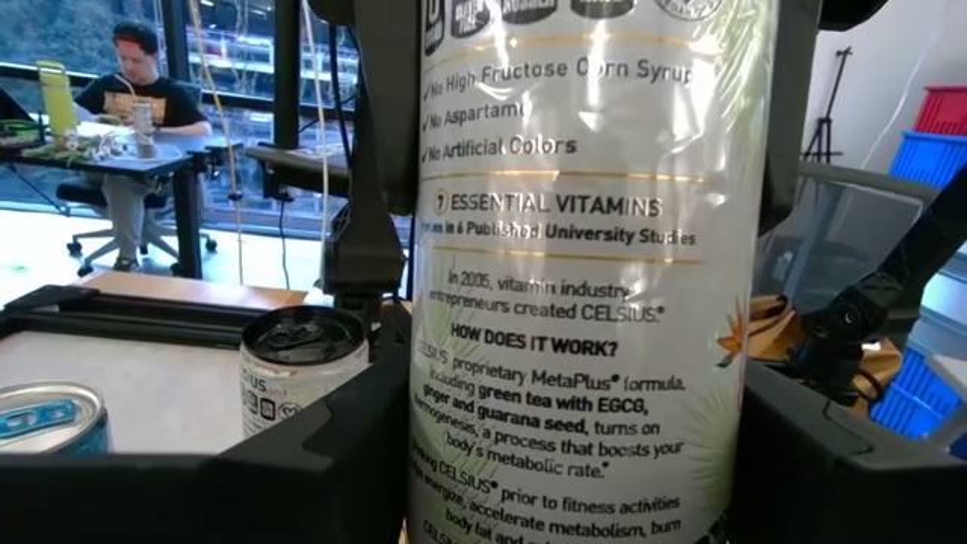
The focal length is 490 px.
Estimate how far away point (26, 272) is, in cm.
228.9
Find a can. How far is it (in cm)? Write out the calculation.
Location: (304, 348)
Opposite edges: (241, 383), (361, 323)
Apparent size = √((361 − 241)² + (383 − 323)²) = 134 px
Physical size ≈ 5.9 cm
Distance from the camera = focal length × physical size / apparent size = 490 × 5.9 / 134 = 21.6 cm
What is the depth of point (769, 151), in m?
0.08
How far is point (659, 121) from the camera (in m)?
0.06
